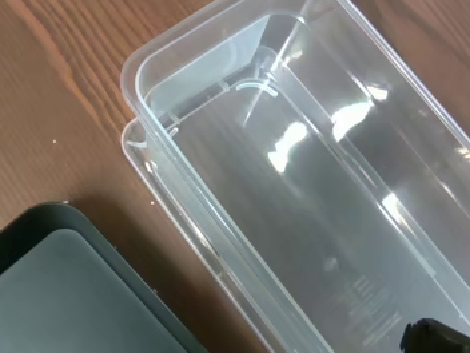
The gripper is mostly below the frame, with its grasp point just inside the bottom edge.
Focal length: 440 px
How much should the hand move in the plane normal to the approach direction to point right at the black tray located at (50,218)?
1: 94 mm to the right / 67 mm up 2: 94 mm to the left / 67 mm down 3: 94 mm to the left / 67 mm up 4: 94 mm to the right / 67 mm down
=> 2
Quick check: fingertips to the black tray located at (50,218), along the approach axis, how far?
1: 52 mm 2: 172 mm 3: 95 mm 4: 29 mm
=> 2
